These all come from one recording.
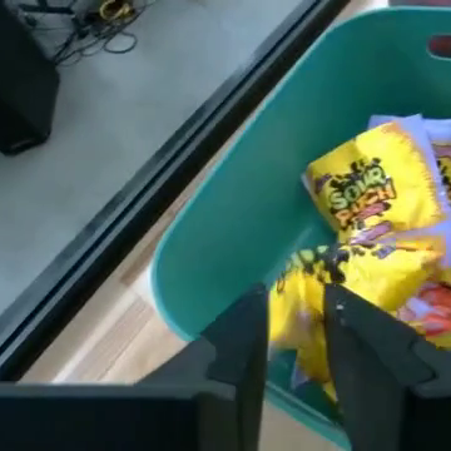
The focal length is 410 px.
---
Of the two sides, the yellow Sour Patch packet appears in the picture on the right.
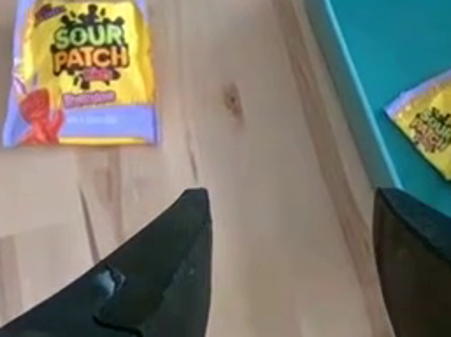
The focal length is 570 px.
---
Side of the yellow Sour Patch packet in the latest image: left.
